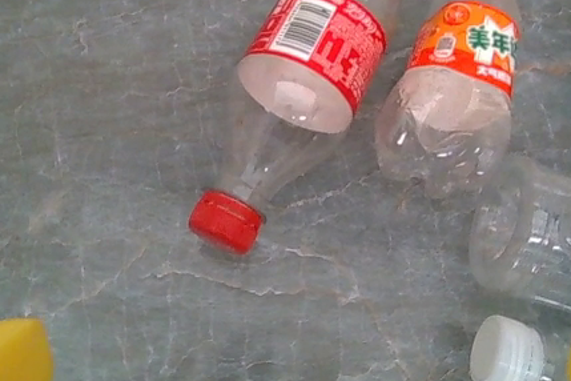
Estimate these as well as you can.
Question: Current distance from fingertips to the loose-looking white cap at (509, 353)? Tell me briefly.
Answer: Looks like 15.4 cm.

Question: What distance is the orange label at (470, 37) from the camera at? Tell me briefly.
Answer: 25.1 cm.

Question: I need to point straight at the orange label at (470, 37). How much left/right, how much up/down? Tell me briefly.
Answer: Just 7.7 cm right and 1.2 cm up.

